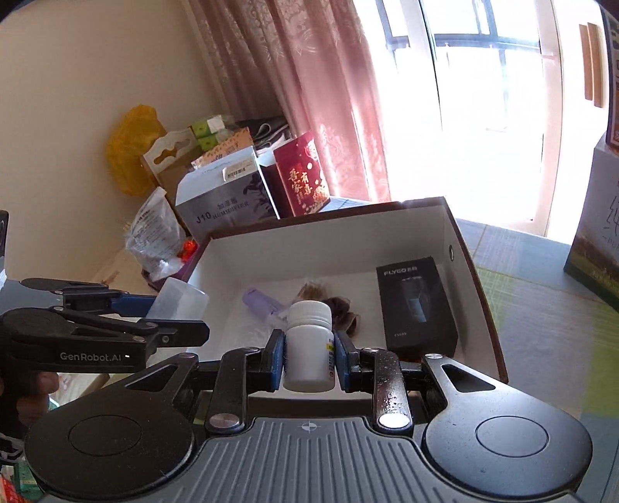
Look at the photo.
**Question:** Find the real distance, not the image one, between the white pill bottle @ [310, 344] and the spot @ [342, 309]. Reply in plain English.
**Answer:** The spot @ [342, 309] lies at a distance from the white pill bottle @ [310, 344] of about 0.243 m.

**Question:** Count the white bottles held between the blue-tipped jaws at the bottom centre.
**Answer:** There is one white bottle between the jaws.

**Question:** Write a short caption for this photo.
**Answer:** Gripper at work over an open box

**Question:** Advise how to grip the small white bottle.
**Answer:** Hold its sides gently and keep it upright.

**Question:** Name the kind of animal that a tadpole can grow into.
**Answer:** A frog or toad

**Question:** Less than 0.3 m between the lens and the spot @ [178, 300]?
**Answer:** yep

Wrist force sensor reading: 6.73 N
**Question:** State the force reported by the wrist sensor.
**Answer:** The wrist sensor reports a force of 6.73 N.

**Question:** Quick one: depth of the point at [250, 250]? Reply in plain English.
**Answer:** The camera sees the point at [250, 250] at a depth of 0.435 m.

